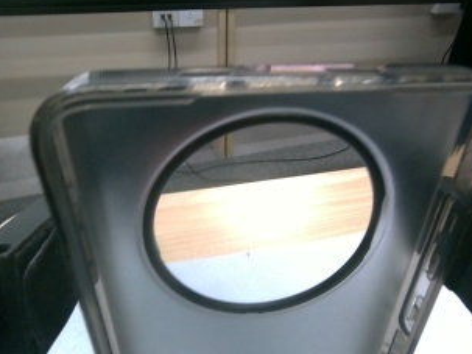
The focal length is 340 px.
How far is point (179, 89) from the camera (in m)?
0.048
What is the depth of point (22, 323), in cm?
6.1
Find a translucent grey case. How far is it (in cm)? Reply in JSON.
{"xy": [422, 116], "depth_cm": 5.5}
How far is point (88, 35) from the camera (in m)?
1.099
